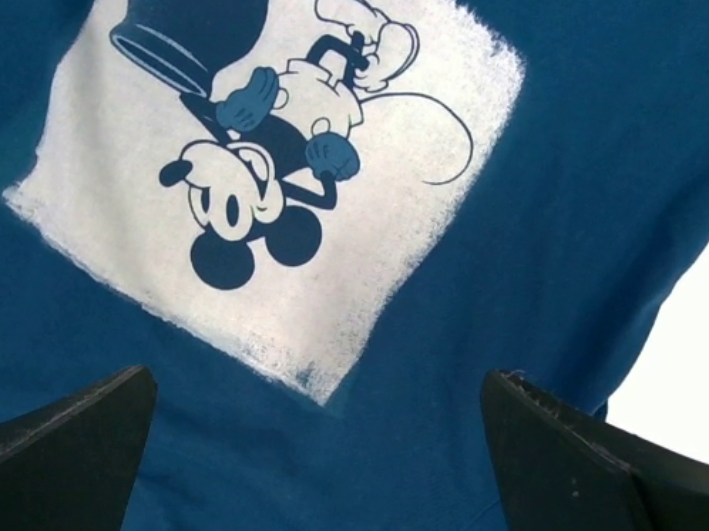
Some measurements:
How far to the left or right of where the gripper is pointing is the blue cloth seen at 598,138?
right 4.7 in

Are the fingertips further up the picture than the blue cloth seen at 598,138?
no

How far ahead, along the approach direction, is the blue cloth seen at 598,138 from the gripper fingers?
about 5.2 in

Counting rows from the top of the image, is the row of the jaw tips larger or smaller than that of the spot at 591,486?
smaller

